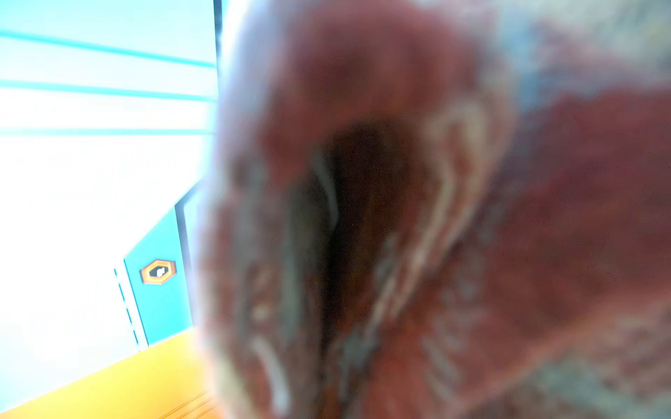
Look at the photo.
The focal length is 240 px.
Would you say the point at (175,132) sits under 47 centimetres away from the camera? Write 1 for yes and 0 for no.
1

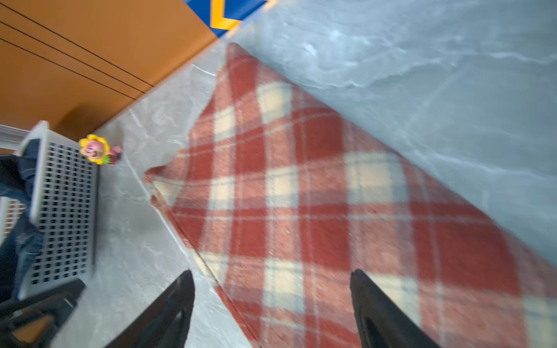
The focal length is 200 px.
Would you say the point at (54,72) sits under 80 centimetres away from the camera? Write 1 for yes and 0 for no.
1

